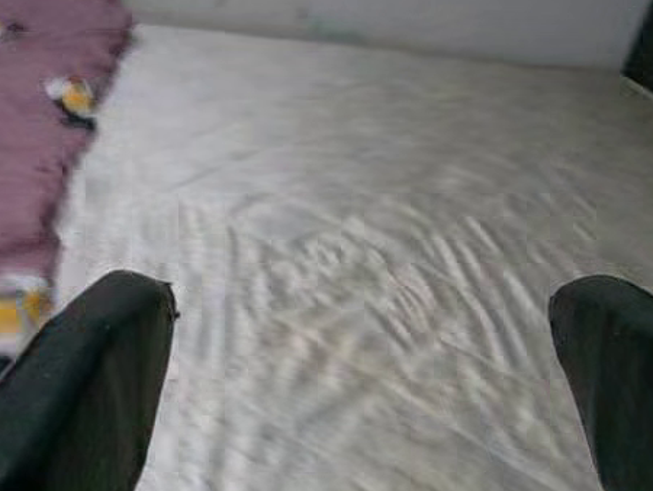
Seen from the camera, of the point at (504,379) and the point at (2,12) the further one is the point at (2,12).
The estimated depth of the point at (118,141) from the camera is 79.0 cm.
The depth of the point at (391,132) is 95.6 cm.
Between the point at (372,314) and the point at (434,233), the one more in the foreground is the point at (372,314).
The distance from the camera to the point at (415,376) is 51.4 cm.
